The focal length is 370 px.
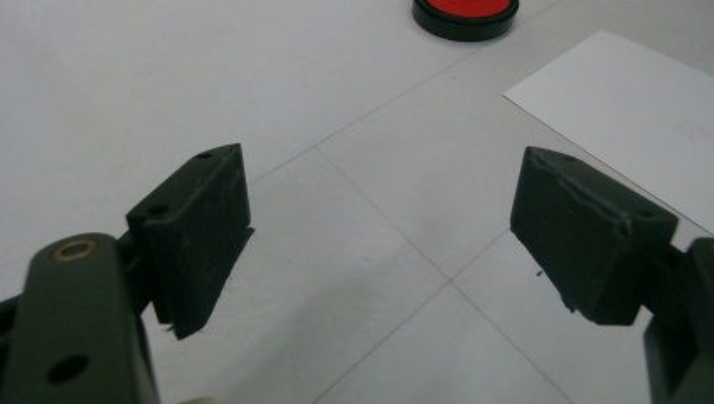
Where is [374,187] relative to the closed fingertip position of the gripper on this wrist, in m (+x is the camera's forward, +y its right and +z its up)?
(0.063, 0.003, 0.002)

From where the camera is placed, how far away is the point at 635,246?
6.9 centimetres

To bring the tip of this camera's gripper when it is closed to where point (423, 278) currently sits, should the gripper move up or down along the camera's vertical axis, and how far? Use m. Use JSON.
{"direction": "down", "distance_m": 0.035}

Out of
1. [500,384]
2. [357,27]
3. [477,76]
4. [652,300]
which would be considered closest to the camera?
[652,300]

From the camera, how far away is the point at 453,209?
16.4 cm

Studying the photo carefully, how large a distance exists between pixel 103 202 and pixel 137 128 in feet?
0.152

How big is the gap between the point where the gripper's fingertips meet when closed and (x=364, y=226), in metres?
0.054

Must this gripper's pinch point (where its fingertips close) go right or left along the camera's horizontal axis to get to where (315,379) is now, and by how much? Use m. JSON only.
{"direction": "left", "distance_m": 0.019}

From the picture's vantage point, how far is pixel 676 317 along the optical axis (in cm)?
6.3

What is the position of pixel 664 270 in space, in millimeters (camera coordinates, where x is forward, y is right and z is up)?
(67, 57, -13)

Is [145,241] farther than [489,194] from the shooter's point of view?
No

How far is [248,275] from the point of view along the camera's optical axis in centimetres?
14.7

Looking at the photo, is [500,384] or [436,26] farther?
[436,26]

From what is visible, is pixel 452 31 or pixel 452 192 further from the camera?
pixel 452 31

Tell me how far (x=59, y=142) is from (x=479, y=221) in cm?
21.0

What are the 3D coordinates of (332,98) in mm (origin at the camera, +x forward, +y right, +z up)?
(204, -14, 58)

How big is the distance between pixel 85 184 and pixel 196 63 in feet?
0.315

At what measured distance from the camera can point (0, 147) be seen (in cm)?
18.2

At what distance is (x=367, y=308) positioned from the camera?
0.139m

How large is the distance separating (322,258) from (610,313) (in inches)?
3.98

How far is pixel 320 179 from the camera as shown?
0.173 m

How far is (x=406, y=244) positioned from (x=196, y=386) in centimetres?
9.3

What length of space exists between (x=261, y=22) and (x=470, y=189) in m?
0.181

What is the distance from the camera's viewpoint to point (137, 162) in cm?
17.8

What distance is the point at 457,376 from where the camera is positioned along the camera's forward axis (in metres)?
0.126

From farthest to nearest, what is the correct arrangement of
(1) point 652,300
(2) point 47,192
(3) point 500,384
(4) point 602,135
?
(4) point 602,135 → (2) point 47,192 → (3) point 500,384 → (1) point 652,300

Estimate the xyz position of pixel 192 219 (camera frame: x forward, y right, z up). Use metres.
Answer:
(0.076, -0.034, -0.004)
